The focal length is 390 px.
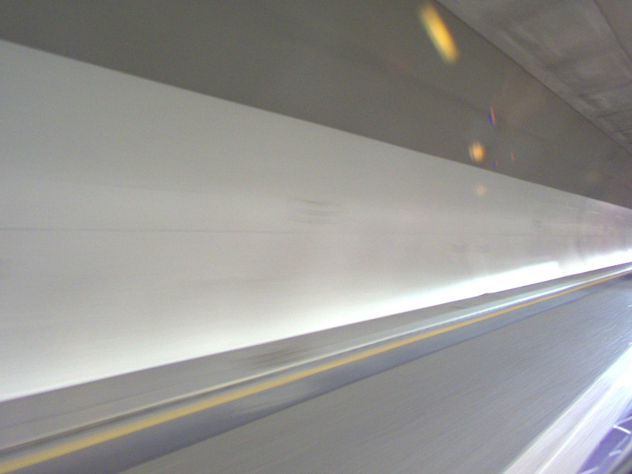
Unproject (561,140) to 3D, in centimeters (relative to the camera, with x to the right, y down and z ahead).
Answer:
(736, -279, 1187)

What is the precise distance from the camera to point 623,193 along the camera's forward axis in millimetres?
20092

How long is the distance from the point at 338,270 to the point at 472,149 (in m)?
4.84

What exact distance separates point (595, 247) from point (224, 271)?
18.3m

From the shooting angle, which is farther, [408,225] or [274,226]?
[408,225]

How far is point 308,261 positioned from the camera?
232 inches

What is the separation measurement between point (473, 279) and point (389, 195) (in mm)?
3369

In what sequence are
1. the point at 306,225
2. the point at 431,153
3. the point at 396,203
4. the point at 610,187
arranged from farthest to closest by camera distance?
the point at 610,187 > the point at 431,153 > the point at 396,203 > the point at 306,225

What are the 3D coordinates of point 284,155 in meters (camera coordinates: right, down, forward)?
(-0.45, -1.12, 5.60)

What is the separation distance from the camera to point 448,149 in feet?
27.3

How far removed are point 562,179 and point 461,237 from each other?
7.07 m

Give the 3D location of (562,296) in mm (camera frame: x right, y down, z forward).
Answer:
(5910, 1375, 9546)

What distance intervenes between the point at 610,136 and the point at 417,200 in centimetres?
1069

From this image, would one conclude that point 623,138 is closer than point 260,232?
No

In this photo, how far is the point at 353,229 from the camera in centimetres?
665

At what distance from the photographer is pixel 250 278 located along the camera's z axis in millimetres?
5138

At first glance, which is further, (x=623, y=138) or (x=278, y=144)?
(x=623, y=138)

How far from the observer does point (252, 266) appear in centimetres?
519

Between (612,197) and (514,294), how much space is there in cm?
1381

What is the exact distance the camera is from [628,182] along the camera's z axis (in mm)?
19487

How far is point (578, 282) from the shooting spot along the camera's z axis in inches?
474

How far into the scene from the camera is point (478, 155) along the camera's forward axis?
363 inches

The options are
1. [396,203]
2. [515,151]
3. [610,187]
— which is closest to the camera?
[396,203]
